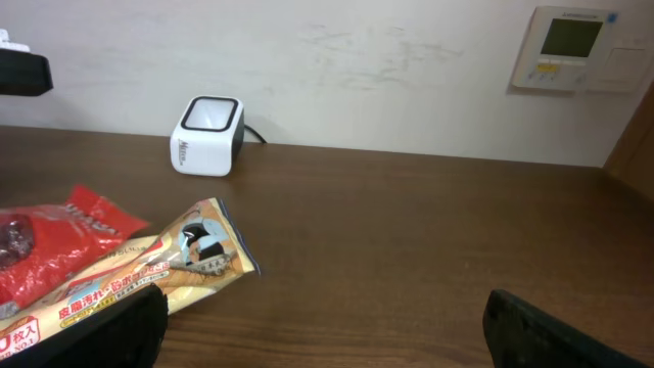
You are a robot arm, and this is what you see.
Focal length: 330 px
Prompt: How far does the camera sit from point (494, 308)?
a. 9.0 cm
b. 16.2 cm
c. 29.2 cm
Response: a. 9.0 cm

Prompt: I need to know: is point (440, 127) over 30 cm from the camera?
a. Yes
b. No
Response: a. Yes

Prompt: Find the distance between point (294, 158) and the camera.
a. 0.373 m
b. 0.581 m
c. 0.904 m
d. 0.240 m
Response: b. 0.581 m

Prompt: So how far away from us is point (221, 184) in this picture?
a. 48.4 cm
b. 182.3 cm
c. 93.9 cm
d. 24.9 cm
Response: a. 48.4 cm

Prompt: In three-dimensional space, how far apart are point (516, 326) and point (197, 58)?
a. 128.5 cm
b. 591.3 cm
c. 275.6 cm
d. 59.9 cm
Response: d. 59.9 cm

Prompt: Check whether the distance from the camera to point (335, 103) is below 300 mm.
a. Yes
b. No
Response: b. No

